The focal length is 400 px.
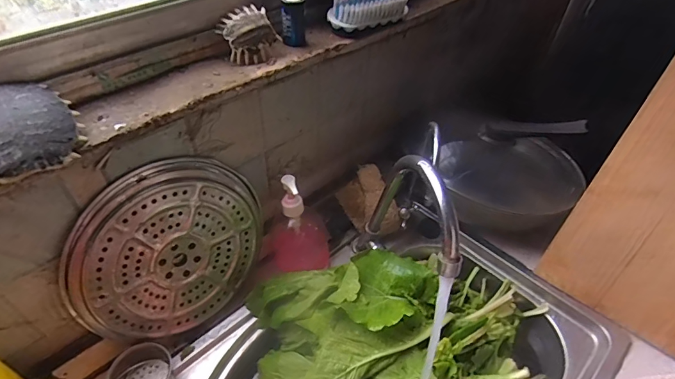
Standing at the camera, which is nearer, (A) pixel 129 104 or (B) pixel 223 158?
(A) pixel 129 104

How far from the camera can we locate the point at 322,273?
0.588 metres

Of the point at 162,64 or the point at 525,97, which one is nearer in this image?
the point at 162,64

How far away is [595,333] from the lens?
601 mm

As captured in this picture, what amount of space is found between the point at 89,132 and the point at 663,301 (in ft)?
2.466

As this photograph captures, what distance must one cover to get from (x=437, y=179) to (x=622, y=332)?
0.422m

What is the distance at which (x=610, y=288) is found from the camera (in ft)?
1.969

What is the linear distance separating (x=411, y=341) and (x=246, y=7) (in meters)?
0.486

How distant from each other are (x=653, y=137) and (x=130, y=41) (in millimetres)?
669

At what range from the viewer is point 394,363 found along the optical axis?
53.1cm

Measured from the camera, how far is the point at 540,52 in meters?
0.831

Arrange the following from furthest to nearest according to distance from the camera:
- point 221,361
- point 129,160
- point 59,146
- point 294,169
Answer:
point 294,169
point 221,361
point 129,160
point 59,146

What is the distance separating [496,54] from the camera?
0.851m

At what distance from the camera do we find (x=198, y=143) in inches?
19.05

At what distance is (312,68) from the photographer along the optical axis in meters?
0.559

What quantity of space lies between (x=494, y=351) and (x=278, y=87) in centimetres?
48.8

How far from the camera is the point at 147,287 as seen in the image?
500 millimetres

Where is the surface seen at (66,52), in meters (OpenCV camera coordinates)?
(-0.277, -0.140, 0.411)

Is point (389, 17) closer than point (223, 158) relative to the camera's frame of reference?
No

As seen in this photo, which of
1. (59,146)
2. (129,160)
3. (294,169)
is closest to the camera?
(59,146)

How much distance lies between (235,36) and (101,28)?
0.146m

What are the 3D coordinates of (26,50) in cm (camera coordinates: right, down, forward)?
(-30.4, -13.6, 39.1)

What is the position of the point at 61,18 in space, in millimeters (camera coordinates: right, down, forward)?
(-276, -170, 401)
